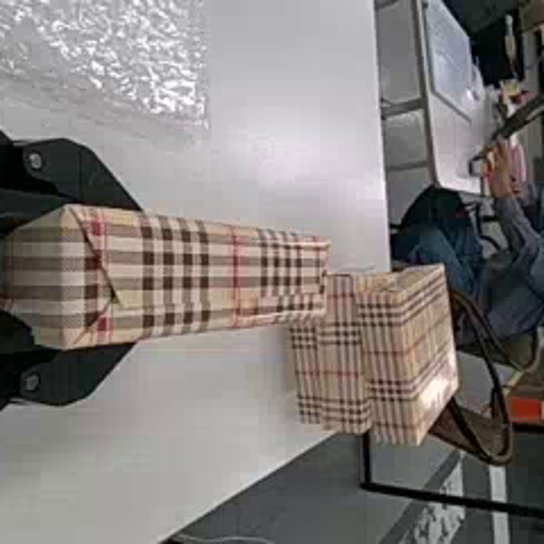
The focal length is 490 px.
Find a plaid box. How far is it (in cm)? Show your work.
Pixel: (375, 357)
Edges: (366, 274), (380, 439)
Span in the image = √((380 - 366)² + (439 - 274)²) = 166 px
Real span ≈ 11.1 cm
Distance from the camera = focal length × real span / span in the image = 490 × 11.1 / 166 = 32.8 cm
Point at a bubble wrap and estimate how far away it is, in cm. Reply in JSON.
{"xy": [105, 57], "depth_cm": 20.0}
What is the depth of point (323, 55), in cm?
43.9
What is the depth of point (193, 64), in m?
0.240
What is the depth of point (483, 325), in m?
1.696
